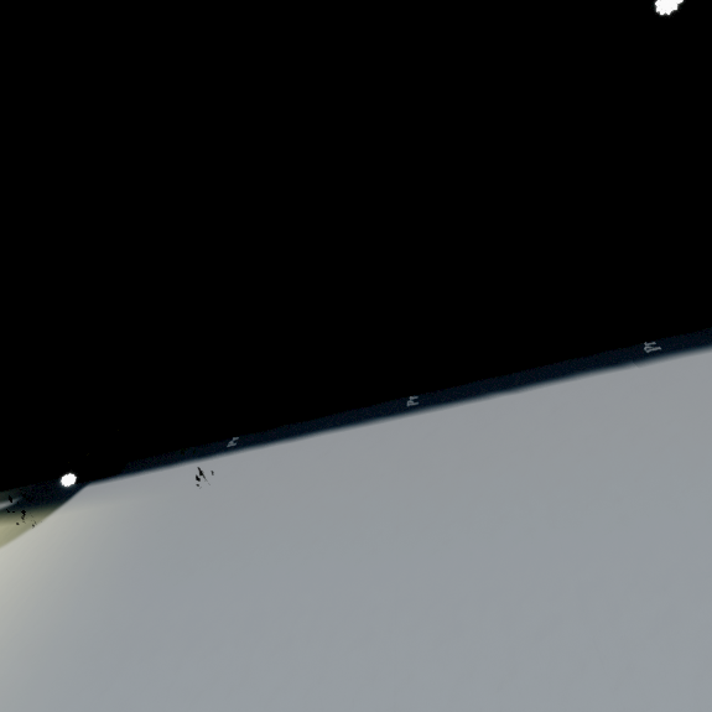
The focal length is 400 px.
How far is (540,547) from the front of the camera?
112 inches

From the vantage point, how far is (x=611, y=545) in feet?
8.83

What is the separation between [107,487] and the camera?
5723 millimetres

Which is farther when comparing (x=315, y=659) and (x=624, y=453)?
(x=624, y=453)

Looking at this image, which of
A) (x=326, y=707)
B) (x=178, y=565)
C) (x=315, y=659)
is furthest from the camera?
(x=178, y=565)

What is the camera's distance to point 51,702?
3.28 m

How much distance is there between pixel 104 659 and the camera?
3439mm

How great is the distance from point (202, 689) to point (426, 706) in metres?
1.72

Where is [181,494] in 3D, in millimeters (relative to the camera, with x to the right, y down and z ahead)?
(-2177, 1754, 4944)

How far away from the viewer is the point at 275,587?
11.1 ft

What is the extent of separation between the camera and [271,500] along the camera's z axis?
169 inches

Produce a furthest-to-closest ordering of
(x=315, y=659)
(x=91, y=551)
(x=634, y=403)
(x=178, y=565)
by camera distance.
(x=91, y=551) > (x=178, y=565) > (x=634, y=403) > (x=315, y=659)

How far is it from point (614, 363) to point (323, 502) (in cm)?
333

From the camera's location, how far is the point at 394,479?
389 centimetres

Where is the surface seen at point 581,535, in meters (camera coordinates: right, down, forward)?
(1.64, 1.32, 2.82)

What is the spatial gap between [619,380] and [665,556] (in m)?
1.79

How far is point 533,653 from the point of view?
7.77 ft

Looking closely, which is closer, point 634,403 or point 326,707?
point 326,707

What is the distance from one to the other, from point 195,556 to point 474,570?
281cm

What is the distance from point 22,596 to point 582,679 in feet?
18.5

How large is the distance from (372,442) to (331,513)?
0.91 m

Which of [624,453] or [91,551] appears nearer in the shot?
[624,453]

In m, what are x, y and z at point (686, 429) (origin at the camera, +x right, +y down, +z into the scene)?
(2.71, 0.61, 3.18)
